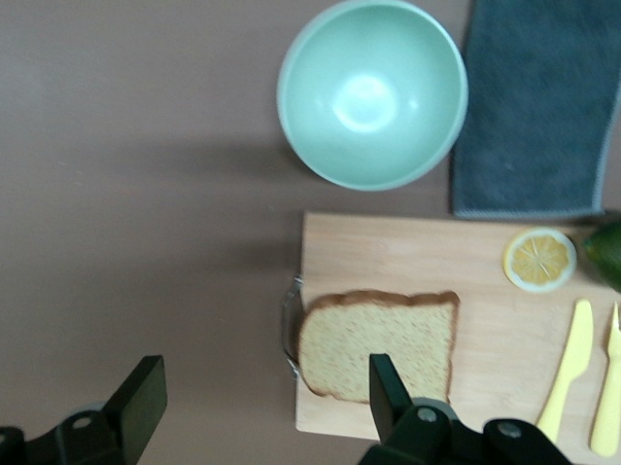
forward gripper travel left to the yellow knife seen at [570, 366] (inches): 7.4
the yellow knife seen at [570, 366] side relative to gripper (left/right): right
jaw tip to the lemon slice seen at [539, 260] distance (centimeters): 28.8
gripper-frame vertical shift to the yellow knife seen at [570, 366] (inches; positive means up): -3.9
